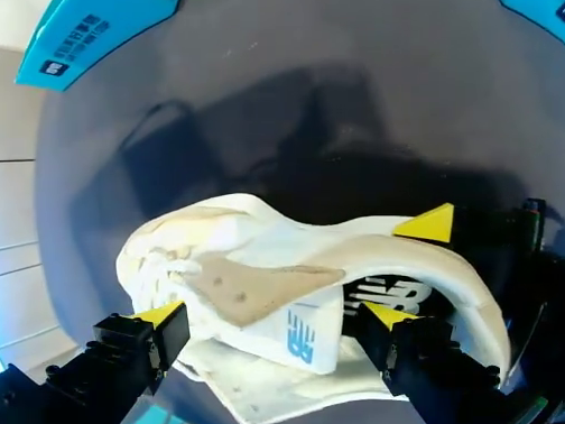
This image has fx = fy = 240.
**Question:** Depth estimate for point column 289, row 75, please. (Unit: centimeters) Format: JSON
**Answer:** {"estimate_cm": 17}

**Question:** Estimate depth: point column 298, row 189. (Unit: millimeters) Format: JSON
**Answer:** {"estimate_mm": 181}

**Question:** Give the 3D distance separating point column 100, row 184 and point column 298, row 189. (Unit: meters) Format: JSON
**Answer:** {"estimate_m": 0.27}

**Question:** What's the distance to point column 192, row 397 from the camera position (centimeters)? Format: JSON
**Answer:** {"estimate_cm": 25}

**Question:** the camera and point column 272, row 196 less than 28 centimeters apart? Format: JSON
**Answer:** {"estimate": true}

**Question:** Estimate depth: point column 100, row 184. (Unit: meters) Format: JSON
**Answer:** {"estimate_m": 0.26}

